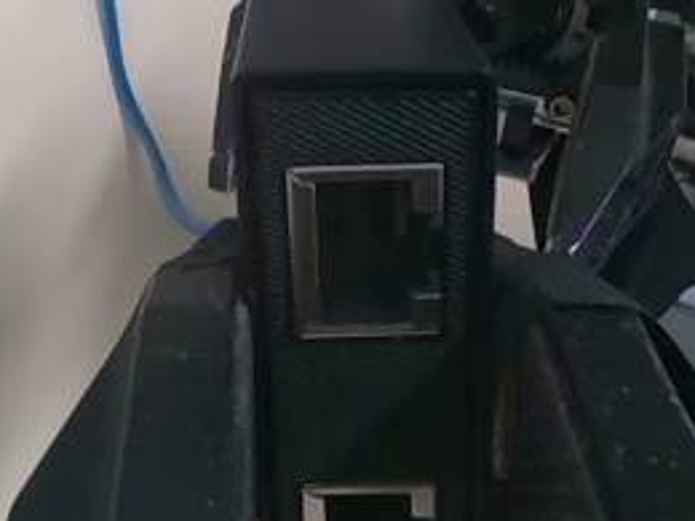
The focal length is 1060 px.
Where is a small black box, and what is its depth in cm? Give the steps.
Pixel: (364, 105)
Opposite edges: (252, 319), (485, 310)
Apparent size = √((485 − 252)² + (319 − 310)²) = 233 px
Physical size ≈ 1.8 cm
Distance from the camera = focal length × physical size / apparent size = 1060 × 1.8 / 233 = 8.2 cm
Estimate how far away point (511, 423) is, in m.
0.08
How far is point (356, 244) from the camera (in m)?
0.08
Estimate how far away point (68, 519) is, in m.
0.06
